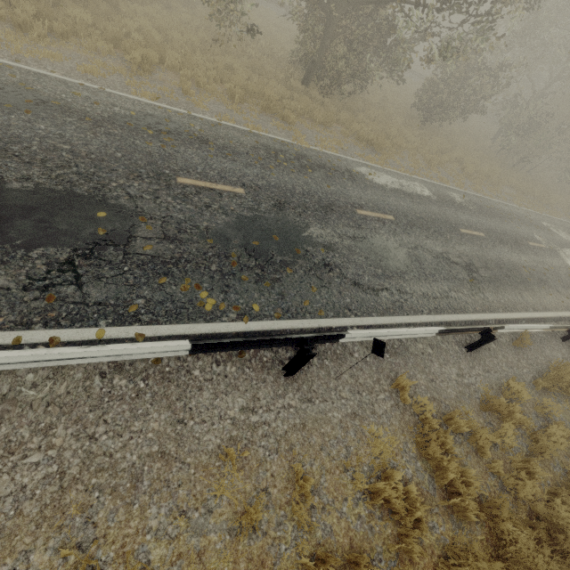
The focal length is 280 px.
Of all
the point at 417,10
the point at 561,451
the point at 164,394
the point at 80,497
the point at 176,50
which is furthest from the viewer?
the point at 176,50

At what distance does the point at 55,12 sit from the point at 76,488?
13.7 metres

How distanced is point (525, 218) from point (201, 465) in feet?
63.8

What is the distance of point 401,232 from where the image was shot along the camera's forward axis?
8836mm

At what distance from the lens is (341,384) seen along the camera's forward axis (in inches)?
201

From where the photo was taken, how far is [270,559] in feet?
10.9

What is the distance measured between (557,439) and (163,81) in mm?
14603

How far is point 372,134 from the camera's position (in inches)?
531

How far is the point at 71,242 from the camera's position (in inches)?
176

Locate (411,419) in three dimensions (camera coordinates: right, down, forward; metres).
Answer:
(2.31, 2.45, 5.21)

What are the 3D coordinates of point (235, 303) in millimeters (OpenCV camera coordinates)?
(-874, 323, 5039)

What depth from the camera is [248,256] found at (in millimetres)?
5770

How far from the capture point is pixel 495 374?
22.7ft

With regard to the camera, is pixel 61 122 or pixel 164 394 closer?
pixel 164 394

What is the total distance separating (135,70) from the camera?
9203 millimetres

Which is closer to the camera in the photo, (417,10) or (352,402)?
(352,402)

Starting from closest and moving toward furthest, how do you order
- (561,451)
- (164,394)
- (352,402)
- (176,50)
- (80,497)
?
(80,497) < (164,394) < (352,402) < (561,451) < (176,50)

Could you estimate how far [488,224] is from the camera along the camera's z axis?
1241cm

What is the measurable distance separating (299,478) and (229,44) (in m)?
16.7

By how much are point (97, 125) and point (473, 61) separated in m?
21.1

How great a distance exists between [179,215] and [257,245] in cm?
167

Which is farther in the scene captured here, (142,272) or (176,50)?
(176,50)

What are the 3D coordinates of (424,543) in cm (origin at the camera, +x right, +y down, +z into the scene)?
(200, 371, 409)
